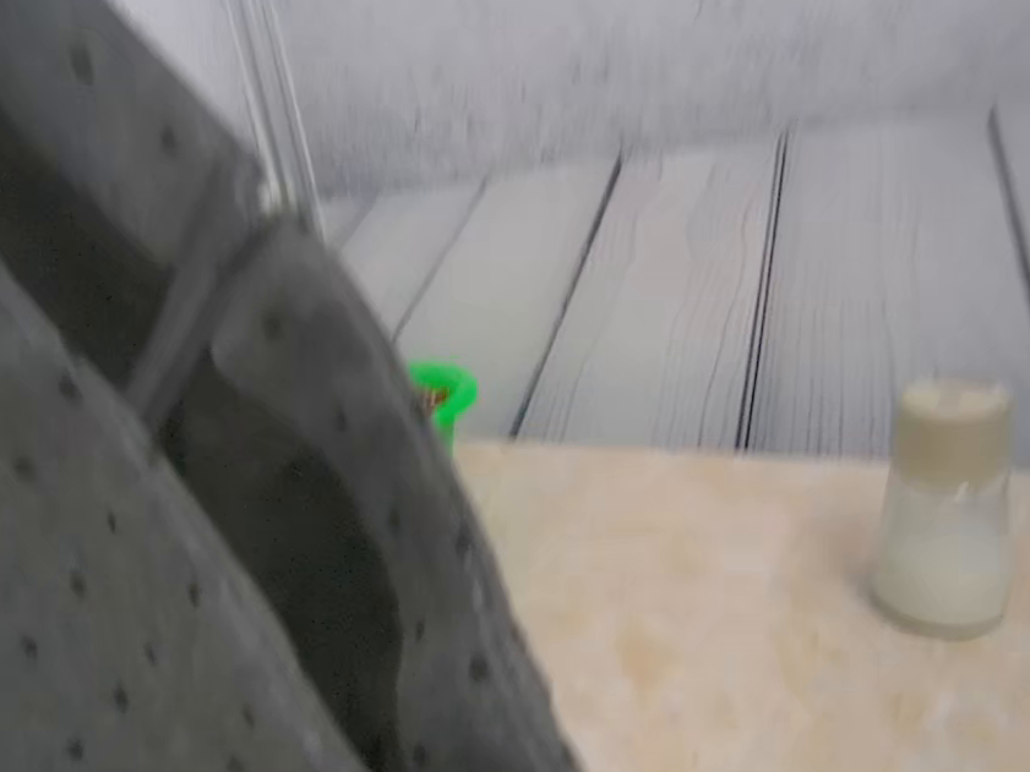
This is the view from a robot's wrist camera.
Prompt: What size is the small white bottle near (944,551) along its longest edge in inches? Just the number.
Response: 4.7

Prompt: Depth reading at the beige cap near (953,419) in inches? Just the number.
Response: 15.3

